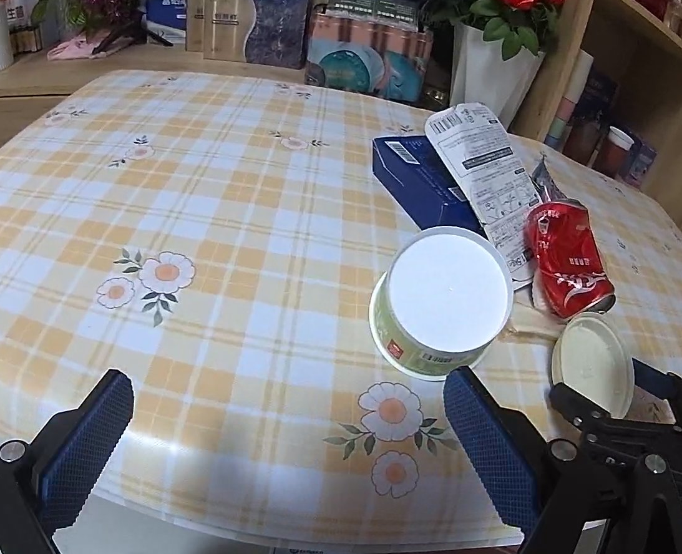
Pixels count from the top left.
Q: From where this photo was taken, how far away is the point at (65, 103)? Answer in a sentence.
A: The point at (65, 103) has a depth from the camera of 40.2 centimeters.
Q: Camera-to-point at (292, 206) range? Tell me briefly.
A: The depth of the point at (292, 206) is 32.4 centimeters.
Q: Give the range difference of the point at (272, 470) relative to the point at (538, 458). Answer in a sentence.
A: From the viewpoint, the point at (272, 470) is farther than the point at (538, 458) by approximately 10.3 centimeters.
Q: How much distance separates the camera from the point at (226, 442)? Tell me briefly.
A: The point at (226, 442) sits 17.8 centimeters from the camera.
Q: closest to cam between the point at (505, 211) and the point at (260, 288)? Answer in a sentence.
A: Of the two, the point at (505, 211) and the point at (260, 288), the one nearest the camera is the point at (260, 288).
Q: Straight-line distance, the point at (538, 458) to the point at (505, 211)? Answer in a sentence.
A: Measured point to point, the point at (538, 458) and the point at (505, 211) are 28.8 centimeters apart.
